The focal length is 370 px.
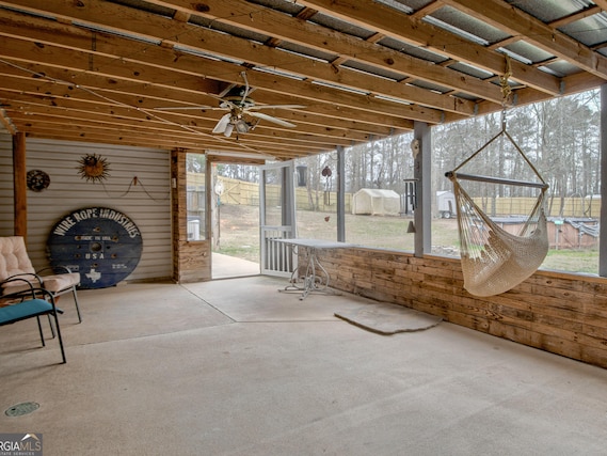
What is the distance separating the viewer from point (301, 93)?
338cm

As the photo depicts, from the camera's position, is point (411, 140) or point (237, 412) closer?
point (237, 412)

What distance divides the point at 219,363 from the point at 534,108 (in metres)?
3.88

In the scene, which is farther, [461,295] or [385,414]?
[461,295]

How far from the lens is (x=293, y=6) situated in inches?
87.1

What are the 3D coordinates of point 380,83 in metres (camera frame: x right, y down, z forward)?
(0.68, -1.27, 3.26)

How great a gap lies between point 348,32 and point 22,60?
2287 mm

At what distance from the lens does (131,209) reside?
6.32 metres

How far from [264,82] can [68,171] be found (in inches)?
168

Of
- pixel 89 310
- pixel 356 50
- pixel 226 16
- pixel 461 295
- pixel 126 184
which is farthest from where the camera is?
pixel 126 184

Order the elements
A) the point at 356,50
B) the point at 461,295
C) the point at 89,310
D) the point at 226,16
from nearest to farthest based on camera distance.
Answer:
the point at 226,16 < the point at 356,50 < the point at 461,295 < the point at 89,310

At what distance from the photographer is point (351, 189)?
19.4 feet

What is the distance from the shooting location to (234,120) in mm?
3280

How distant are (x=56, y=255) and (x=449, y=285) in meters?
5.57

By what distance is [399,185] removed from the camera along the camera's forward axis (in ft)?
17.1

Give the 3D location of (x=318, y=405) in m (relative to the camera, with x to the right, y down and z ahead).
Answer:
(0.10, 1.11, 2.33)

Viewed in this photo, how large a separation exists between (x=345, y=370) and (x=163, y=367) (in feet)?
4.61

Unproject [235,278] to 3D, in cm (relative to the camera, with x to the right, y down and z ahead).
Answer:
(-124, 91, 685)

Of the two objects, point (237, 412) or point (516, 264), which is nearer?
point (237, 412)

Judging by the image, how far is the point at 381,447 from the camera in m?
1.90

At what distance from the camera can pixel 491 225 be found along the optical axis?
2.72m

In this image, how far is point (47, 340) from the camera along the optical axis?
11.8 feet

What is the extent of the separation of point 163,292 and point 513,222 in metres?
4.80
